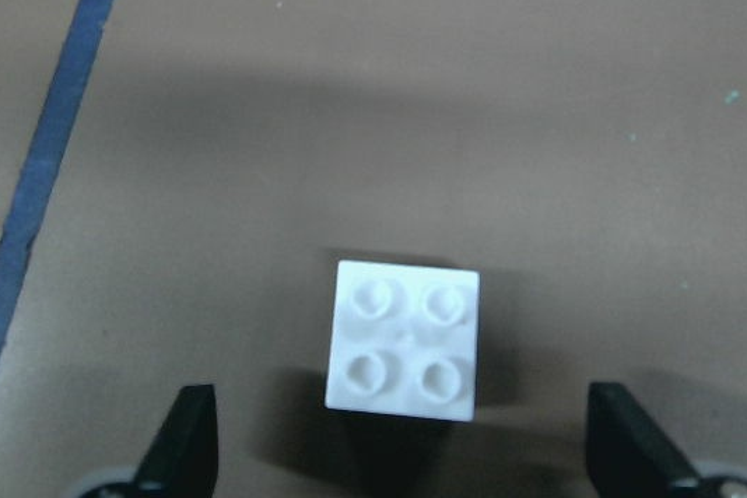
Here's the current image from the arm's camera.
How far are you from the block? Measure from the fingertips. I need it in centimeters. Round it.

3 cm

